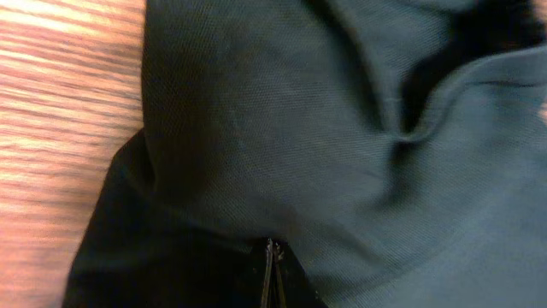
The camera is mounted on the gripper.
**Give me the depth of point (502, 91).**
~12.2cm

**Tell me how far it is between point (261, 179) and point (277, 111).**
~2.4cm

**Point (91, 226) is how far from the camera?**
~9.4cm

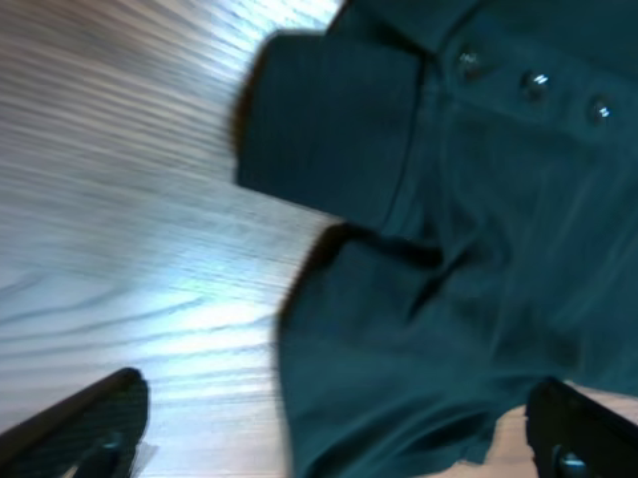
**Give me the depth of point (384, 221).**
~18.4cm

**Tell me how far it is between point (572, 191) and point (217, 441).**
~23.2cm

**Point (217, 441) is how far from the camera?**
~24.1cm

